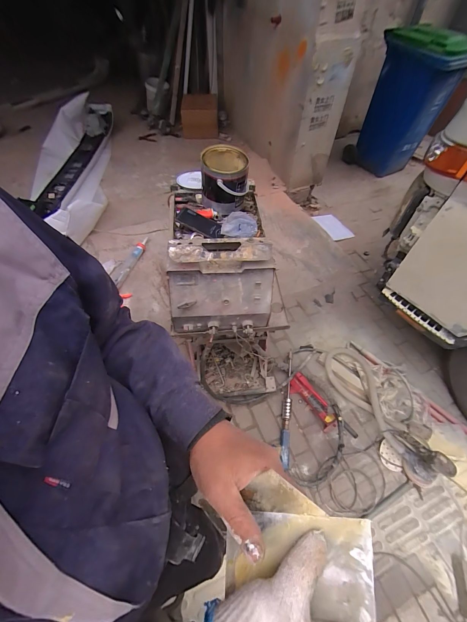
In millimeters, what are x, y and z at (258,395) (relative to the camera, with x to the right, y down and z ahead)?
(132, 445, 1409)

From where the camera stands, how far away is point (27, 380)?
18.8 cm

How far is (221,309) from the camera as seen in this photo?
0.924 meters

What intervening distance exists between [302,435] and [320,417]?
0.129 metres

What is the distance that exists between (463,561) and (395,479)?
0.320 metres

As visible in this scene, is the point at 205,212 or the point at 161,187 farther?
the point at 161,187

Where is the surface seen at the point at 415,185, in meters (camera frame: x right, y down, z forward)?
(0.728, -0.503, 1.076)

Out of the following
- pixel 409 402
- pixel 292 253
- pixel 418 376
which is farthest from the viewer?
pixel 292 253

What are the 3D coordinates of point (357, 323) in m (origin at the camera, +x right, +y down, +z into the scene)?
(0.792, 0.079, 1.711)

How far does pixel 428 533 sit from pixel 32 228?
1699mm

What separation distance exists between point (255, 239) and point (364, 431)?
115.8cm

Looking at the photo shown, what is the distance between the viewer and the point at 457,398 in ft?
4.703

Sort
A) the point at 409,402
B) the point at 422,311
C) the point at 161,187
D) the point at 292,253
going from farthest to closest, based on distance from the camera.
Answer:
the point at 161,187
the point at 292,253
the point at 409,402
the point at 422,311

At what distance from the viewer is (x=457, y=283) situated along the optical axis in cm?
102.7

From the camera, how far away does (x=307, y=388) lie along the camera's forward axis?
139.6cm

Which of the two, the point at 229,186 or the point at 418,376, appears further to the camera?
the point at 418,376

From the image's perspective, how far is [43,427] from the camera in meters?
0.179

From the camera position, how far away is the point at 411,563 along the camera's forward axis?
1085mm

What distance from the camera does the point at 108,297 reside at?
332 millimetres

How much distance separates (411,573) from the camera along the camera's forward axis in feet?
3.505

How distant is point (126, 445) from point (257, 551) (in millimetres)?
166

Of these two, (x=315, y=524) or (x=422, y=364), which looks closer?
(x=315, y=524)

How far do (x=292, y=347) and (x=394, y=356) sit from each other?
0.621 m
